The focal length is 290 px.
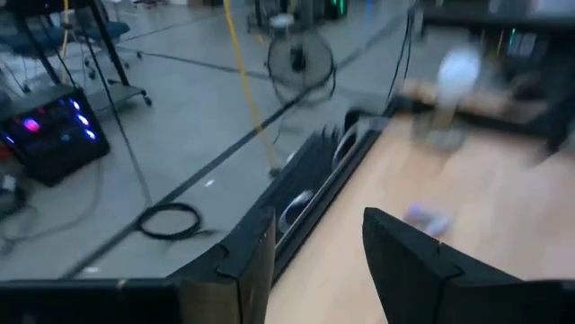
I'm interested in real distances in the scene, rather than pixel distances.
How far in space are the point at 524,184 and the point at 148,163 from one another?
6.665 ft

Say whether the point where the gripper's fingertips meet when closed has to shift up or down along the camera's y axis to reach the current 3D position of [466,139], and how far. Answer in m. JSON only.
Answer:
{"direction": "up", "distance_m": 0.067}

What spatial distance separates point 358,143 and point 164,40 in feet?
15.138

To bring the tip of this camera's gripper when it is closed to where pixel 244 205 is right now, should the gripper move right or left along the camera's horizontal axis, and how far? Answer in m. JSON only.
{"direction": "left", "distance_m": 0.257}

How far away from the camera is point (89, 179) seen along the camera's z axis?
1.868 metres

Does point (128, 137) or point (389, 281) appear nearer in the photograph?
point (389, 281)

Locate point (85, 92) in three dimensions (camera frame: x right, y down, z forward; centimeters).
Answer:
(-194.6, -69.3, 274.8)

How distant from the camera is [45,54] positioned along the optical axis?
7.434 feet

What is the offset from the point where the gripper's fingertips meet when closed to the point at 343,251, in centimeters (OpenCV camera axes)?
(5.7, 8.8, 25.2)

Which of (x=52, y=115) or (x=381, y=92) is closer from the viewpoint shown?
(x=52, y=115)

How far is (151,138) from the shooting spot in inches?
88.21

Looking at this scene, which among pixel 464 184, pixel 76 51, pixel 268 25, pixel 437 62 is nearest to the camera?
pixel 464 184

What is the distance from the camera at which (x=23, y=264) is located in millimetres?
1379

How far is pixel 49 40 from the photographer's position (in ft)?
7.521

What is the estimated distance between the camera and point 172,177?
6.030 feet

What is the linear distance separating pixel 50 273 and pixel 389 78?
114.17 inches

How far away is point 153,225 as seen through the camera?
1473 mm

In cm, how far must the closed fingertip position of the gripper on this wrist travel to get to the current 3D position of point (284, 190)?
72.5

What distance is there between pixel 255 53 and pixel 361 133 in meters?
3.476

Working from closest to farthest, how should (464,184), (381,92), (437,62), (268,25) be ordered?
(464,184), (381,92), (437,62), (268,25)

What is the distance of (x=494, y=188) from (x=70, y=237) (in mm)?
1825

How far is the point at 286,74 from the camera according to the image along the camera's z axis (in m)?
2.521

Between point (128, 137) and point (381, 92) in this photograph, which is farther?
point (381, 92)

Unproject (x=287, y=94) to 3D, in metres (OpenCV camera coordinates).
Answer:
(-0.018, -0.655, 2.697)

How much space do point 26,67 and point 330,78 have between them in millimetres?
2882

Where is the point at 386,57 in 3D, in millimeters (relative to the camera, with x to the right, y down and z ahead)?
(1113, -1237, 3331)

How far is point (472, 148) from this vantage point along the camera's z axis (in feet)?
1.685
